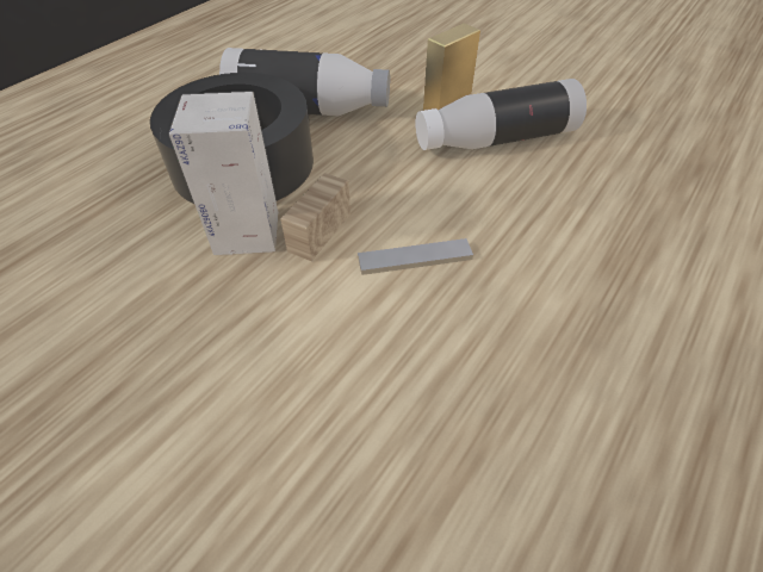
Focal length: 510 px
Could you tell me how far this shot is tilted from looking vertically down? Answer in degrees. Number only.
40
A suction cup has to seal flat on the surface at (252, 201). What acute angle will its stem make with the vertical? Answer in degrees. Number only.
90
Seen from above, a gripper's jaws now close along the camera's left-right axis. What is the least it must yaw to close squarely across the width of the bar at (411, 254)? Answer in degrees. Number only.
80
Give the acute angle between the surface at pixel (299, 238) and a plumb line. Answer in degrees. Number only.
0
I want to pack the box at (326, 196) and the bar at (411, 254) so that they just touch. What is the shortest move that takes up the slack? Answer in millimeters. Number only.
26
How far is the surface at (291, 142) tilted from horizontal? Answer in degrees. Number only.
89
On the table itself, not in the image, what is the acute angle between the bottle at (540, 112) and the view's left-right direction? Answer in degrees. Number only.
16
